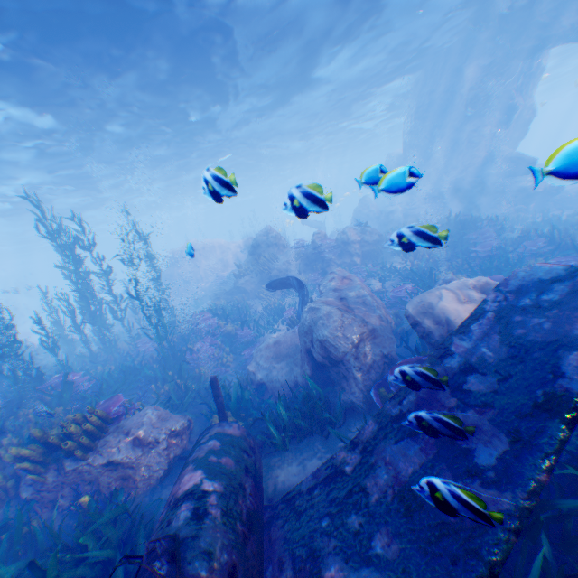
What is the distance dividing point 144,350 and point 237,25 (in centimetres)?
1492

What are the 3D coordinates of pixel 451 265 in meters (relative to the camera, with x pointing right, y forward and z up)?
(7.35, 13.10, 1.04)

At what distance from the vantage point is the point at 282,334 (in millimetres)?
10664

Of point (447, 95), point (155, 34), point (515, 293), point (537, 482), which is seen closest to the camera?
point (537, 482)

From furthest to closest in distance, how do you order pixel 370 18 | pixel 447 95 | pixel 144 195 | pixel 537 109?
pixel 537 109, pixel 144 195, pixel 447 95, pixel 370 18

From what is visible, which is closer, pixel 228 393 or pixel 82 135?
pixel 228 393

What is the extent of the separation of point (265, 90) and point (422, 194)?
639 inches

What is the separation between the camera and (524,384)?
3.51 meters

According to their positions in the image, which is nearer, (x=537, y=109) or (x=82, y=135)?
(x=82, y=135)

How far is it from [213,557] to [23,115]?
63.4 ft

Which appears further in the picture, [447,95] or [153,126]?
[447,95]

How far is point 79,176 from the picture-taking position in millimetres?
23281

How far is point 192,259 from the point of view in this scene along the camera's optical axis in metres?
25.7

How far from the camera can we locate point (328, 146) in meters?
38.2

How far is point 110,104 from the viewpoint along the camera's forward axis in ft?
48.7

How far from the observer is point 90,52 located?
11148mm

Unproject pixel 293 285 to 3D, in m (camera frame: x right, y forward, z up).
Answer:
(0.19, 11.15, 0.12)

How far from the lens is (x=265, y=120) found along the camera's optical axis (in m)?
23.0

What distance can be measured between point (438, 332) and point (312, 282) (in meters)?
10.3

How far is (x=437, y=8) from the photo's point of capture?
1484cm

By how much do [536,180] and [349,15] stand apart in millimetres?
16288

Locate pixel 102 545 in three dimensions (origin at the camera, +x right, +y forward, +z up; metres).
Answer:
(-2.73, 4.23, -3.76)

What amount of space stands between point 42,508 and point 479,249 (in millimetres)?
16971
